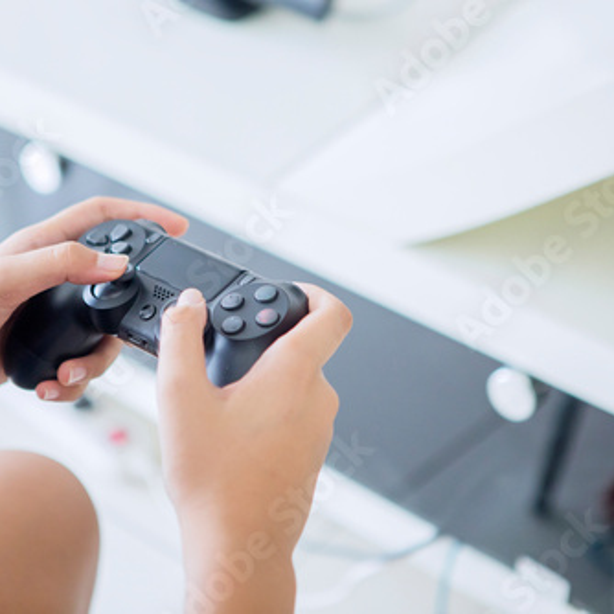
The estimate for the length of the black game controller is 15 cm.
